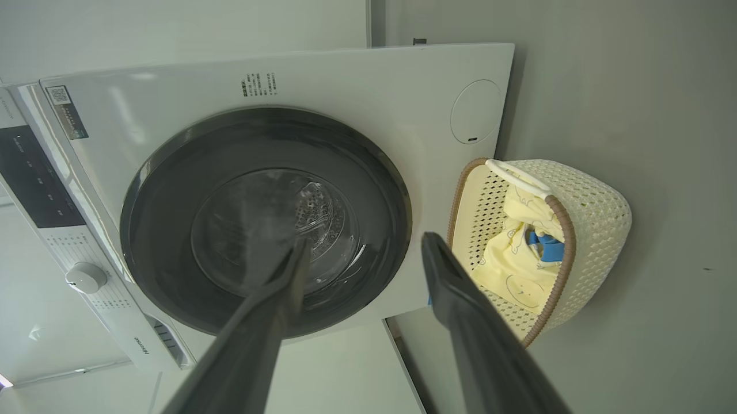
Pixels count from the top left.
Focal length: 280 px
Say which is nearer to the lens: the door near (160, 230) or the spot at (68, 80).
spot at (68, 80)
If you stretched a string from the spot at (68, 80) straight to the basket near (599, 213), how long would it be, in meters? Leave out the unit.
0.668
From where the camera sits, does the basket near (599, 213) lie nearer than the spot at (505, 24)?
yep
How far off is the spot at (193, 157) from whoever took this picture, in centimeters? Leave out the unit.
38.1
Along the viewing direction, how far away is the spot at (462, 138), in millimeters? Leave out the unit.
531
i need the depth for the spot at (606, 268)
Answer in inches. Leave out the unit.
15.0
